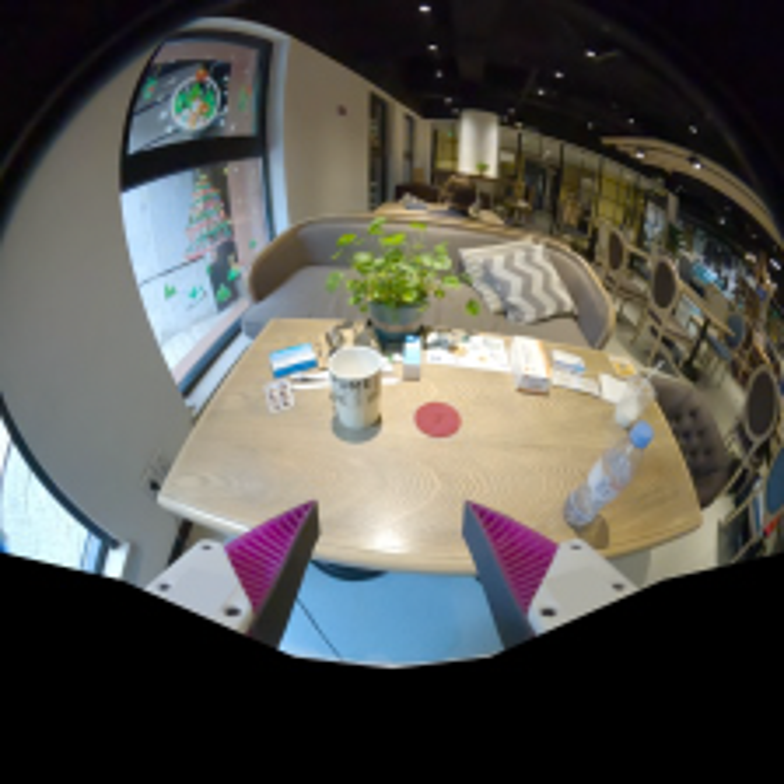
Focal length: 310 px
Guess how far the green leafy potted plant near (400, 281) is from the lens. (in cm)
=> around 64 centimetres
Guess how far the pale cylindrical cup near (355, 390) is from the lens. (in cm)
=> around 48 centimetres
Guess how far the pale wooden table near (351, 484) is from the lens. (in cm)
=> around 47 centimetres
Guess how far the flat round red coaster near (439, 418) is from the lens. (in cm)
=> around 59 centimetres
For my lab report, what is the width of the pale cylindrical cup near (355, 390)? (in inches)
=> around 3 inches
